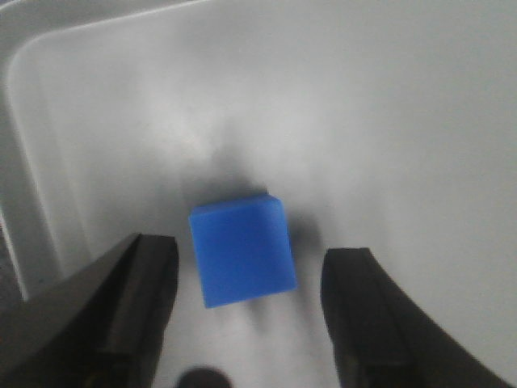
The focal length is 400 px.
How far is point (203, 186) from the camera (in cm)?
18.4
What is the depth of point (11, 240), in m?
0.18
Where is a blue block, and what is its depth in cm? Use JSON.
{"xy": [241, 238], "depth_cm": 14.5}
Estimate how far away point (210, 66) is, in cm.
17.9
